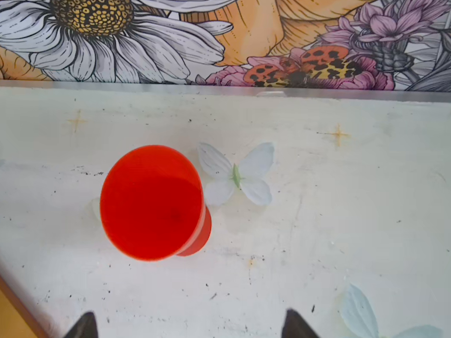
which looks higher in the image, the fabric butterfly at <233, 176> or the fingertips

The fabric butterfly at <233, 176>.

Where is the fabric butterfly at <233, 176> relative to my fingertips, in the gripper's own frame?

Right: 5.5 centimetres; down: 10.4 centimetres; forward: 27.2 centimetres.

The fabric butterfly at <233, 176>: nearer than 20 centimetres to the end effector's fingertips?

No.

